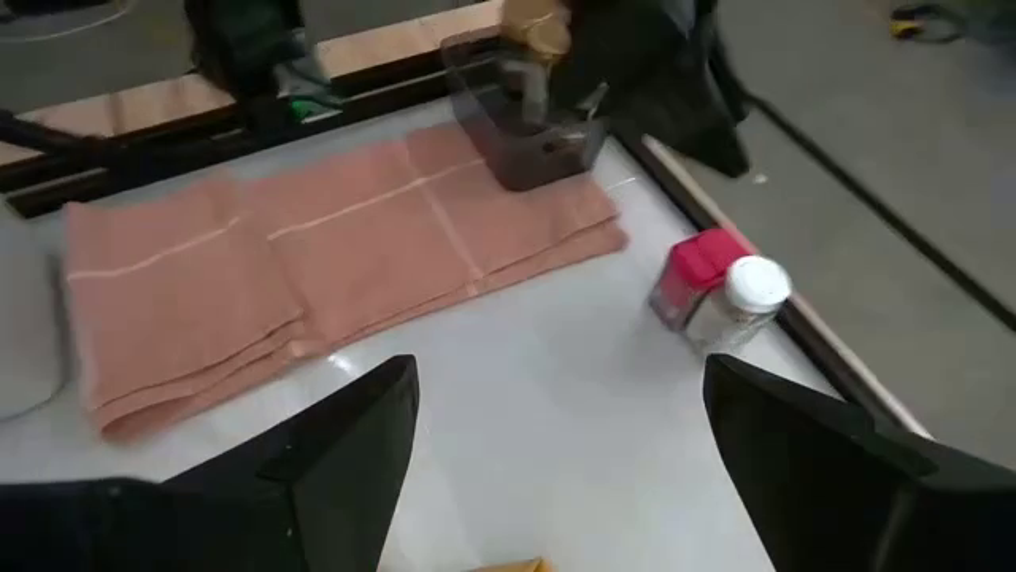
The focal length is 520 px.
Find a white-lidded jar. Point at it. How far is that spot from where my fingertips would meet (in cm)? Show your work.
Where the fingertips would meet: at (567, 376), depth ≈ 10.9 cm
White-lidded jar: at (738, 307), depth ≈ 39.7 cm
Forward = object depth − fingertip depth = 39.7 − 10.9 = 28.8 cm
Right of the fingertips ≈ 16.0 cm
Down from the fingertips ≈ -0.4 cm
Total distance = √(forward² + right² + down²) = √(28.8² + 16.0² + (-0.4)²) = 32.9 cm
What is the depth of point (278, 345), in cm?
45.3
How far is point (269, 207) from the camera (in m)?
0.547
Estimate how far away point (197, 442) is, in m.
0.416
